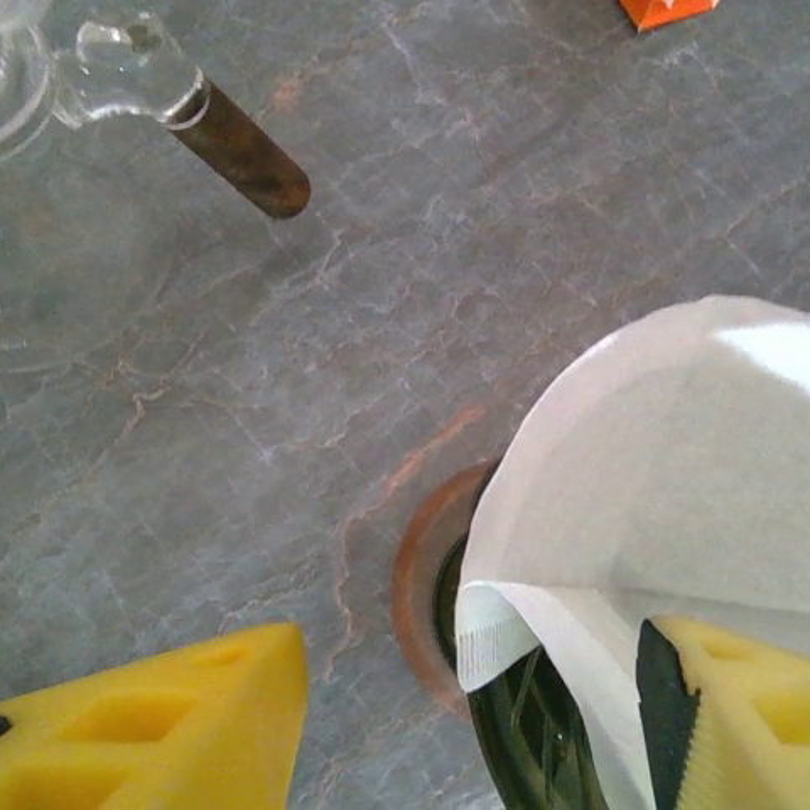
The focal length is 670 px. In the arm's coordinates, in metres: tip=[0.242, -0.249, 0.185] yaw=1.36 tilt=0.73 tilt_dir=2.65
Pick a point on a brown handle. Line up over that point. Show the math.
Brown handle: at (243, 152)
Going straight down, the gripper lands at: (370, 601)
Offset right in the image ≈ -0.051 m
Offset up in the image ≈ 0.147 m
Image right, in the arm's axes = (cos(yaw), sin(yaw)) = (cos(1.36), sin(1.36)) = (0.209, 0.978)
Image up, in the arm's axes = (-sin(yaw), cos(yaw)) = (-0.978, 0.209)
Move = offset right · image right + offset up · image up = -0.051 · (0.209, 0.978) + 0.147 · (-0.978, 0.209) = (-0.154, -0.019) m
Target = tip + move = (0.242, -0.249) + (-0.154, -0.019) = (0.088, -0.268) m
Length of the move = √((-0.154)² + (-0.019)²) = 0.155 m
Lined up already (within 0.02 m)? 0.155 ≥ 0.02, so no
